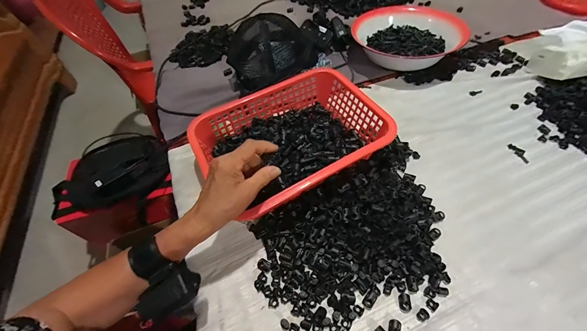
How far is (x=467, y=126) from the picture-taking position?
1.748 feet

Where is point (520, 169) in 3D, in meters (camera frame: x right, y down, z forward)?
(0.400, 0.007, 0.465)

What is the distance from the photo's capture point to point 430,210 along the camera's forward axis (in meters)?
0.415

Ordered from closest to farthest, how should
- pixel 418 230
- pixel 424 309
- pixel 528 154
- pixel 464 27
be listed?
1. pixel 424 309
2. pixel 418 230
3. pixel 528 154
4. pixel 464 27

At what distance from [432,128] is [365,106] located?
0.173 m

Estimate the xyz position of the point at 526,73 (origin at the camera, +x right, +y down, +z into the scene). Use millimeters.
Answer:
(525, -206, 595)

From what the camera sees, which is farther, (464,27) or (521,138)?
(464,27)

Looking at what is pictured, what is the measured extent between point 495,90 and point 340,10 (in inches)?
18.86

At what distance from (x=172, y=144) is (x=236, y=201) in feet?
0.928

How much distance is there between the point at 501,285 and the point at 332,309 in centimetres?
23.3

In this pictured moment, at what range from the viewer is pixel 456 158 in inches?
19.12

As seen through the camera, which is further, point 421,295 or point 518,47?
point 518,47

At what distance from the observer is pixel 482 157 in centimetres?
48.4

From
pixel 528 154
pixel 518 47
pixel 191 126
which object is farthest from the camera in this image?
pixel 518 47

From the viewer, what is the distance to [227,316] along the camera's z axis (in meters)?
0.347

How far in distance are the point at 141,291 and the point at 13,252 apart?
818mm

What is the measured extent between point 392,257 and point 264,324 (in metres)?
0.196

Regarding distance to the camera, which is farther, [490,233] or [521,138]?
[521,138]

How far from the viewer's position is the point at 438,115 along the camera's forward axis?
553 mm

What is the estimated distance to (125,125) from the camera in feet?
3.683

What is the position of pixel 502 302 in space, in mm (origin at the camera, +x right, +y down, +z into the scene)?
(276, 181, 348)

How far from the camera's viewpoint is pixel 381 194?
1.326 feet

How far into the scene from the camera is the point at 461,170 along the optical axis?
472 millimetres
